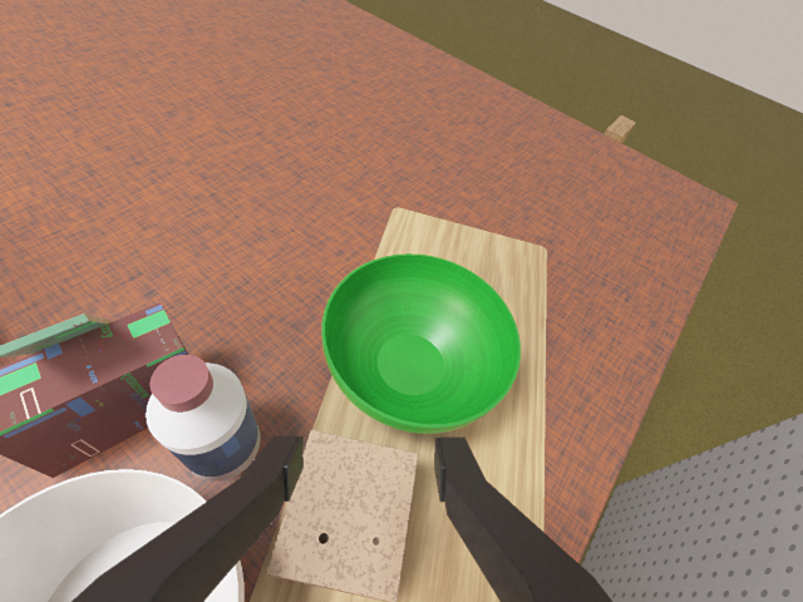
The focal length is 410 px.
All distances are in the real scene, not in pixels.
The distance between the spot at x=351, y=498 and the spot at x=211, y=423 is 10.7 centimetres.
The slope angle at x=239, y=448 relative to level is 90 degrees.
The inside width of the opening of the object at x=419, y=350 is 16.2 centimetres.
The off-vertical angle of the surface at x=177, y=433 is 33 degrees.
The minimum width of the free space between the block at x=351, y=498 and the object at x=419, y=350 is 1.4 centimetres.
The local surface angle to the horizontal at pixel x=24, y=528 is 85 degrees.
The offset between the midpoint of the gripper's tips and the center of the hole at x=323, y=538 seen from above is 2.0 centimetres.
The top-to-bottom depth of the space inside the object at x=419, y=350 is 6.3 centimetres.
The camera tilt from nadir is 37 degrees.
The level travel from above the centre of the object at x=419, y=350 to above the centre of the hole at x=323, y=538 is 16.4 centimetres.
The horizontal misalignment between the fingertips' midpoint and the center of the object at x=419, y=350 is 14.7 centimetres.
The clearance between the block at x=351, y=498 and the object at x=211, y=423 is 4.0 centimetres.
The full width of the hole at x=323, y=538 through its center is 0.6 centimetres.
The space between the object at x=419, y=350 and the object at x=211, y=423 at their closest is 6.2 centimetres.
